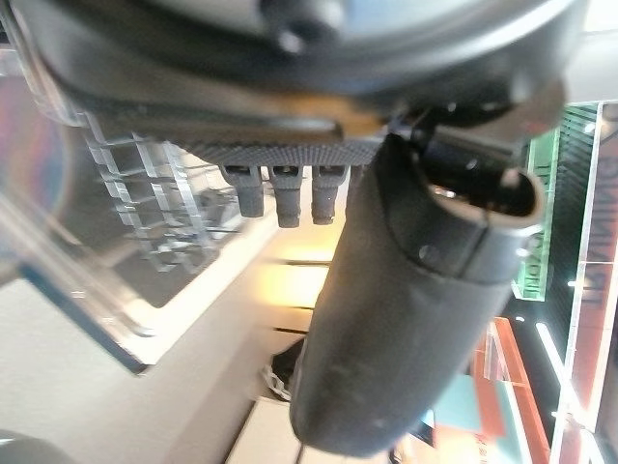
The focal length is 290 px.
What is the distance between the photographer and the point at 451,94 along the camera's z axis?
43 mm

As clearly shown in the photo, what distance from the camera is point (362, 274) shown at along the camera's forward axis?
0.158 ft

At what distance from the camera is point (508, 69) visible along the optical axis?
0.144 ft

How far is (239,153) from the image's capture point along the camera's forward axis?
7.2 centimetres

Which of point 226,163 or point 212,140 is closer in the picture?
point 212,140

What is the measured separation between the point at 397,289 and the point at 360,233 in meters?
0.01

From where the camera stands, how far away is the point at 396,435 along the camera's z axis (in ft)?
0.20

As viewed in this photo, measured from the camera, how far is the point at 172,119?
1.90 inches

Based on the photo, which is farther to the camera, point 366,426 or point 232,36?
point 366,426

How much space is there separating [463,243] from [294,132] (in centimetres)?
3.2

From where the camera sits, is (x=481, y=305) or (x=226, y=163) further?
(x=226, y=163)

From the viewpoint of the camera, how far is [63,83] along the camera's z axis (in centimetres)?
4.4

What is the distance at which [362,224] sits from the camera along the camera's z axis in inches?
1.89

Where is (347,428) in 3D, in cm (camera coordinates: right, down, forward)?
(0.6, 4.0, 6.5)

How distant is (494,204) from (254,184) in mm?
87

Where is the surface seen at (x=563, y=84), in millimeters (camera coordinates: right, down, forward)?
(37, -25, 45)

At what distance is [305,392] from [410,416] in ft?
0.07

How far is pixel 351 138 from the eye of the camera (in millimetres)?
53

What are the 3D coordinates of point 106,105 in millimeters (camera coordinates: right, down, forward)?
(-34, -22, 46)

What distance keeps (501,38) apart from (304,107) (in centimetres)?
2.7
